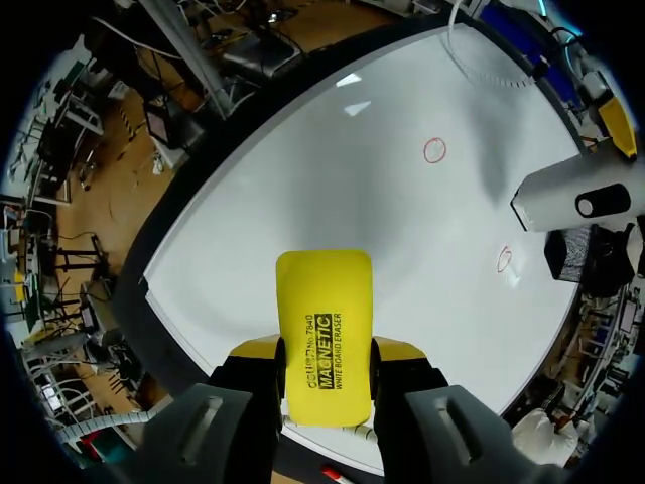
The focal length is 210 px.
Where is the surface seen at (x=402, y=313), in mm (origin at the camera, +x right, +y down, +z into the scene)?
(76, 67, 200)

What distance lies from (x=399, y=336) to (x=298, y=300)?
0.505 ft

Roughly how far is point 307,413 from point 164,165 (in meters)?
1.454

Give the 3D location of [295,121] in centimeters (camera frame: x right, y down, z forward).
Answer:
(-3.6, -13.9, 20.6)

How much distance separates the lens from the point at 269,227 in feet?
0.668

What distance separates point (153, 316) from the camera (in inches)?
8.03

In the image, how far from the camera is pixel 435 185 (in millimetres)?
202

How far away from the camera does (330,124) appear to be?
205 millimetres

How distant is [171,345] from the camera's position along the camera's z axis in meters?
0.203

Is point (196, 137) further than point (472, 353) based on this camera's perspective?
Yes

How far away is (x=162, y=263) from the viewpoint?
0.670 feet

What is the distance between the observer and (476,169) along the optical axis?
20.2cm

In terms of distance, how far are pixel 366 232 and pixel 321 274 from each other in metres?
0.117

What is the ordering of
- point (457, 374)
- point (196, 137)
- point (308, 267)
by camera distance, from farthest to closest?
1. point (196, 137)
2. point (457, 374)
3. point (308, 267)

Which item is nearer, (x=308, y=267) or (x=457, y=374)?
(x=308, y=267)

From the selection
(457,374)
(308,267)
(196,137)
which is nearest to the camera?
(308,267)

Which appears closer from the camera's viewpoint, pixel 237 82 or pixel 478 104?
pixel 478 104

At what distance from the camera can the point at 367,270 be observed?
0.097 meters

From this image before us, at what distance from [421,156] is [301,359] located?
0.222m

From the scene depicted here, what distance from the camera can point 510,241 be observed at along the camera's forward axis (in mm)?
199

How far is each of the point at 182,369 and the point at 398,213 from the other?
0.332 metres

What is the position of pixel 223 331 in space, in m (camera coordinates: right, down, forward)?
(-0.115, 0.093, 0.202)

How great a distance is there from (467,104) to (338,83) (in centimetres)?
18.6
